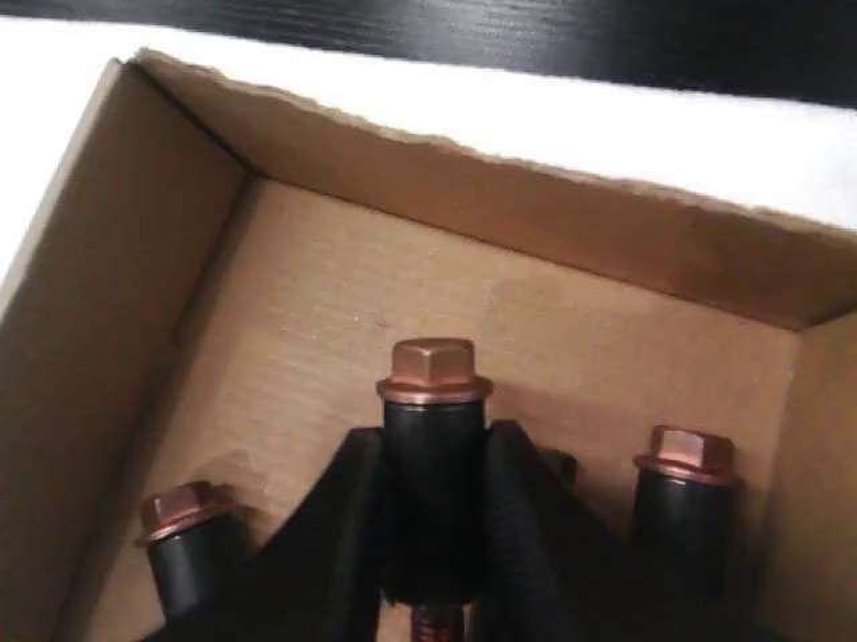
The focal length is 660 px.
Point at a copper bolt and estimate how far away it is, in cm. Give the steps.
Pixel: (433, 368)
Opposite edges: (433, 339), (433, 403)
Size in pixels = 403 - 339 = 64 px
Physical size ≈ 1.1 cm
Distance = focal length * physical size / size in pixels = 660 * 1.1 / 64 = 11.3 cm
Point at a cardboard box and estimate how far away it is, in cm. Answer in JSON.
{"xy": [236, 244], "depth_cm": 16.1}
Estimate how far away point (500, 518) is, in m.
0.095
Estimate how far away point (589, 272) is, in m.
0.150
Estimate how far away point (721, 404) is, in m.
0.143
